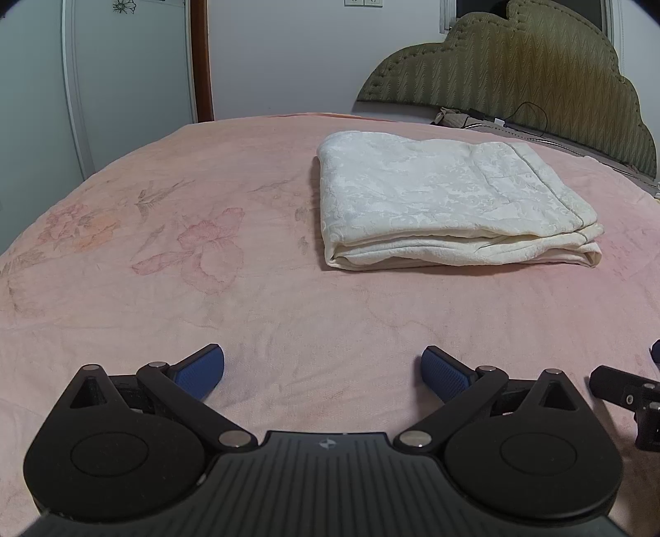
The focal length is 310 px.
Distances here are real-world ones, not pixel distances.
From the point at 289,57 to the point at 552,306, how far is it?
1.45 m

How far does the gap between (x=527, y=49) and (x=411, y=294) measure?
61.53 inches

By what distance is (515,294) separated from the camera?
17.8 cm

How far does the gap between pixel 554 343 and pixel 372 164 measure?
219 mm

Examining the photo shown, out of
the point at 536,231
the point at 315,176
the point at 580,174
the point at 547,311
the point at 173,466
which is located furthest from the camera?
the point at 580,174

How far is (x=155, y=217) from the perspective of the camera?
239mm

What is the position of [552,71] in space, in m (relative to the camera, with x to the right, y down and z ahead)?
(1.083, -0.990, 0.917)

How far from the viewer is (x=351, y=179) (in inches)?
9.38

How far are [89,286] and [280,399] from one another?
16.3cm

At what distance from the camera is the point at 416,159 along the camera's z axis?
0.964ft

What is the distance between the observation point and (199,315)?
158 mm

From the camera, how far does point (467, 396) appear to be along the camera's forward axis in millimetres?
76

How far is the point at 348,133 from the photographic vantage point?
1.051ft

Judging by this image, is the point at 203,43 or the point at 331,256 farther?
the point at 203,43

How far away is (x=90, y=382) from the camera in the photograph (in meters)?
0.07

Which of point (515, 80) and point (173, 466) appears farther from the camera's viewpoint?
point (515, 80)

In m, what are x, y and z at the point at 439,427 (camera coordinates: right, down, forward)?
(0.027, 0.037, 0.064)

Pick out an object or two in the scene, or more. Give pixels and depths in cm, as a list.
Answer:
- pink bed cover [288,314]: 16.3 cm
- olive-green padded headboard [536,78]: 97.2 cm
- folded cream-white cloth pants [449,198]: 22.7 cm
